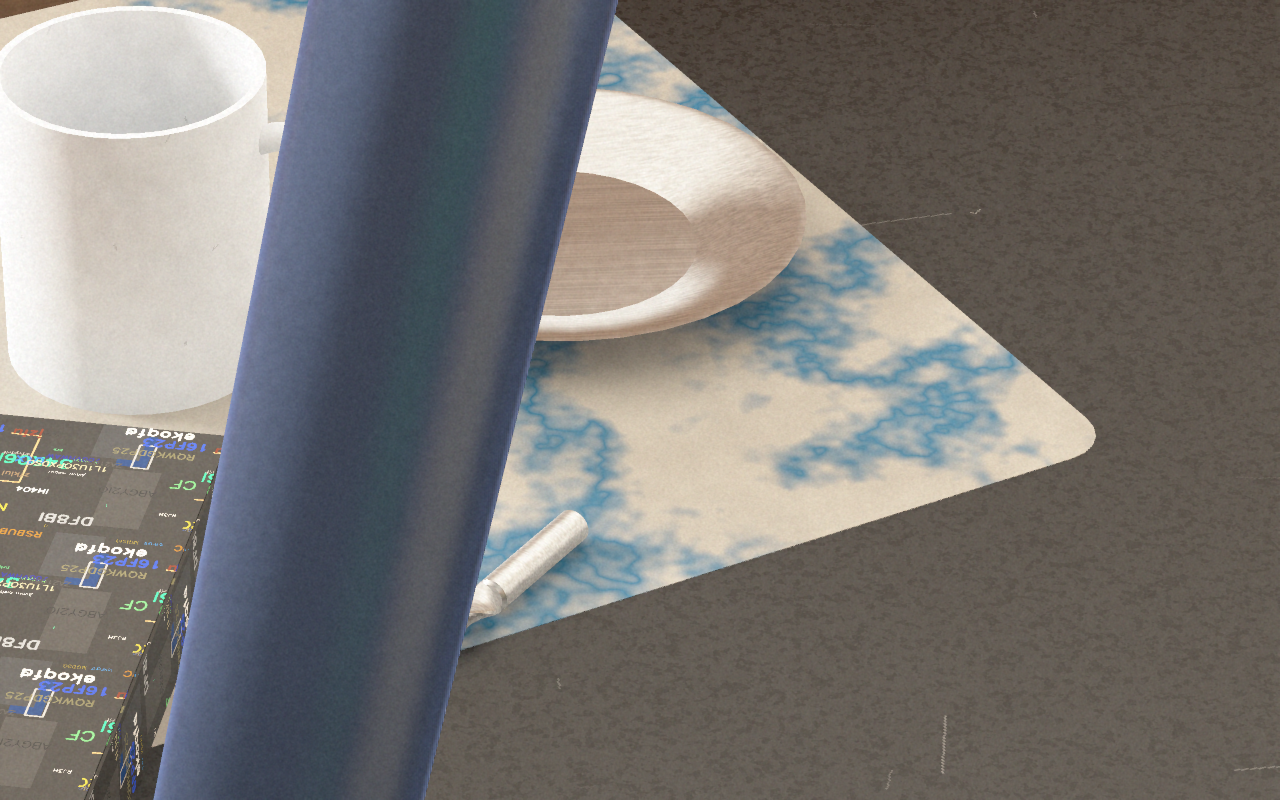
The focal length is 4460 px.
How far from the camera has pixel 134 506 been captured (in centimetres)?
138.7

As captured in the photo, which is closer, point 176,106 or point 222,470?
point 222,470

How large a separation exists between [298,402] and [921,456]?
76.2 cm

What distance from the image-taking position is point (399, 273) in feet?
2.35

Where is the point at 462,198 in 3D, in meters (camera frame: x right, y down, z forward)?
(-0.028, -0.032, 0.707)

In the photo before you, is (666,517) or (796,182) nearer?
(666,517)

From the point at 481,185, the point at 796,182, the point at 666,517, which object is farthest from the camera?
the point at 796,182

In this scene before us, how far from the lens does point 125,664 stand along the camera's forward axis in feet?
4.32

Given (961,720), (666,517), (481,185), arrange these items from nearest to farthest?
(481,185) → (961,720) → (666,517)

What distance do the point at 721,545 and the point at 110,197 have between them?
0.749ft

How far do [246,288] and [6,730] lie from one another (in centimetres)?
24.9

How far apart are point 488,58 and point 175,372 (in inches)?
31.89

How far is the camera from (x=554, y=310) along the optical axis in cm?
154.9

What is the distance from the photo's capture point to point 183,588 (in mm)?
1368

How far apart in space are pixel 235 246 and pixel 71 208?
58 millimetres

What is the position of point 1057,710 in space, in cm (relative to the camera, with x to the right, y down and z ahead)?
(12.8, 9.5, 136.8)

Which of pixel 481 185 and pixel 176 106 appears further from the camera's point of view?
pixel 176 106

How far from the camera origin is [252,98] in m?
1.46

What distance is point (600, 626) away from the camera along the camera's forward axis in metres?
1.40

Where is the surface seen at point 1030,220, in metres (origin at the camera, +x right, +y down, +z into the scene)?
(0.141, -0.065, 1.615)

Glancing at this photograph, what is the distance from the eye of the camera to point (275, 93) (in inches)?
66.23

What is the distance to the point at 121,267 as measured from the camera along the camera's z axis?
146.4 cm

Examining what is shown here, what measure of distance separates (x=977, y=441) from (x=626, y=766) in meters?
0.21
